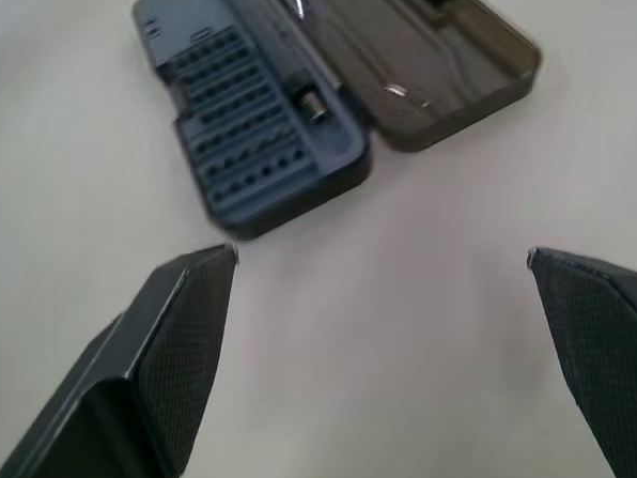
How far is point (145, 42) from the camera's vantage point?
0.808ft

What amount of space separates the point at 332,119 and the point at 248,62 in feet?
0.197

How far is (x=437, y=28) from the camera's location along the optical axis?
205 millimetres

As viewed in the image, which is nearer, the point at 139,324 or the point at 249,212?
the point at 139,324

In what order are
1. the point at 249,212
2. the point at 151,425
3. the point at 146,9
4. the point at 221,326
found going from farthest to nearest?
the point at 146,9
the point at 249,212
the point at 221,326
the point at 151,425

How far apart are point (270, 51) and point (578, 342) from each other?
19.3cm

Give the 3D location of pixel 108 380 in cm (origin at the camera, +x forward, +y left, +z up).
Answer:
(5.6, 2.8, -1.9)

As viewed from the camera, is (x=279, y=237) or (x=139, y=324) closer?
(x=139, y=324)

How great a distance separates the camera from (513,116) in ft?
0.584

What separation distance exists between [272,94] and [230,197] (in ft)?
0.189

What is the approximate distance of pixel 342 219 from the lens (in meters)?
0.177

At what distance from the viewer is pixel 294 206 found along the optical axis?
0.588ft

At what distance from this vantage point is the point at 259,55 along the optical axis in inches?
8.49

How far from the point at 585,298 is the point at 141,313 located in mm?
79

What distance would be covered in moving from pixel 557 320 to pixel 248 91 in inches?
6.60

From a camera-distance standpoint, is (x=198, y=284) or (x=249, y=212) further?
(x=249, y=212)

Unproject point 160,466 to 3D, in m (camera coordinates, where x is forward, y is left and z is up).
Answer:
(0.064, 0.024, -0.035)

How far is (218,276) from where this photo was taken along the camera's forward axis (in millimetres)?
89

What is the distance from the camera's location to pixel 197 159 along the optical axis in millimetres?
195

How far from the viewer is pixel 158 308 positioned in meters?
0.067

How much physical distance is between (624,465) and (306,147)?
0.150 metres

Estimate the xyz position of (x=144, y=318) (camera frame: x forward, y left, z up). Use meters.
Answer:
(0.065, 0.027, -0.012)

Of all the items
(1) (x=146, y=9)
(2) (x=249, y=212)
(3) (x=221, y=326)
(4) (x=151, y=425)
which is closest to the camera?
(4) (x=151, y=425)
